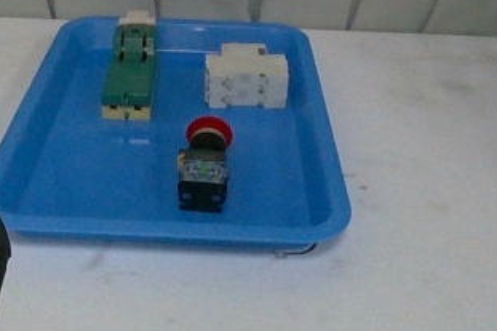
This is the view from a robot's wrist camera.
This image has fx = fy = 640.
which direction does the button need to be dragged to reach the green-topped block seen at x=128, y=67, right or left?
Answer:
left
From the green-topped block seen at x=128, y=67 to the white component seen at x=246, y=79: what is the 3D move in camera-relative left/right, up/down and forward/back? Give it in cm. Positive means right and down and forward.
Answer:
(11.0, 1.1, -0.7)
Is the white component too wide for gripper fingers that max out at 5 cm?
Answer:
Yes
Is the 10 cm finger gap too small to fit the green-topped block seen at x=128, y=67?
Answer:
No
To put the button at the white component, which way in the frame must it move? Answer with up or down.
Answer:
up
